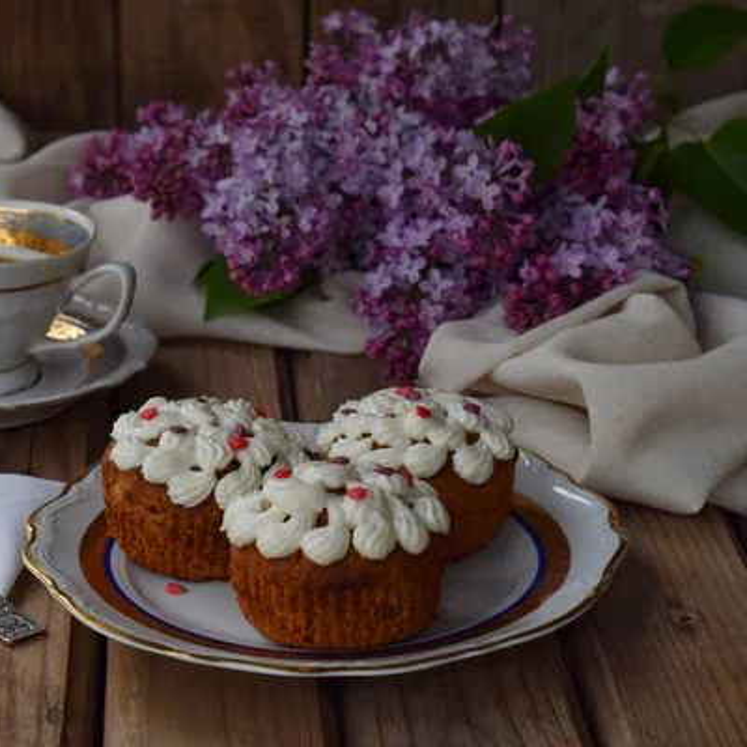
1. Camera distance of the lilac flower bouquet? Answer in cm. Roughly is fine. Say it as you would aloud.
Ninety-three centimetres
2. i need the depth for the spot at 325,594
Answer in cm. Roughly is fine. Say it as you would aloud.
Seventy centimetres
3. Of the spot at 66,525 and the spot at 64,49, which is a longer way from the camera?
The spot at 64,49
